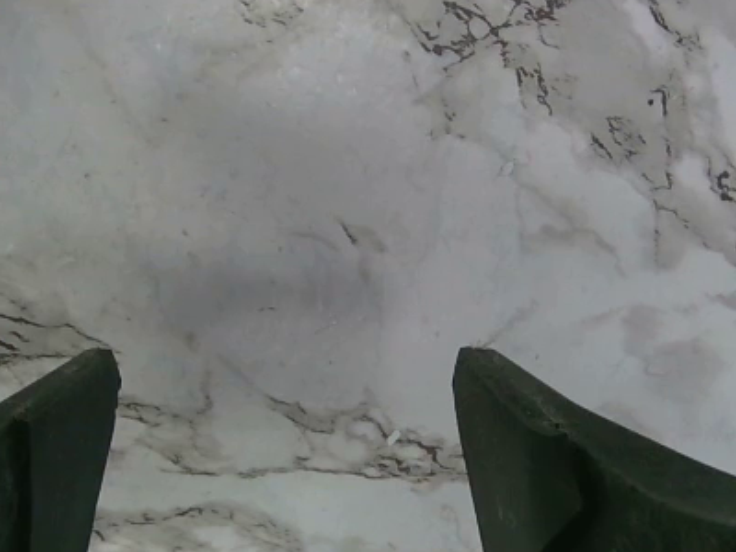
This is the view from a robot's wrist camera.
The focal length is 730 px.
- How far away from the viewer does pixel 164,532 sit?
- 7.8 inches.
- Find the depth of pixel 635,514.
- 2.9 inches.
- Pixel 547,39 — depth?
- 6.9 inches.
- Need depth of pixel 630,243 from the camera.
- 8.0 inches.
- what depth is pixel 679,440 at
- 9.3 inches.
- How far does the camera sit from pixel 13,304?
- 6.4 inches.
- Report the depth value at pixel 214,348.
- 7.1 inches.
